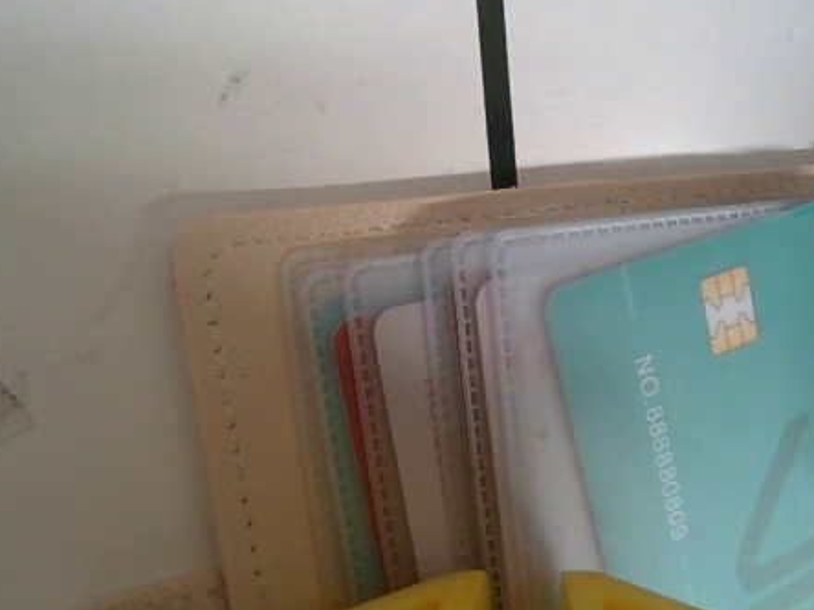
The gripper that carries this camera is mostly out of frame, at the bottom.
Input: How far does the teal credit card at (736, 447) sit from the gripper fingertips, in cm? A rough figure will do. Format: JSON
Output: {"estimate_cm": 4}
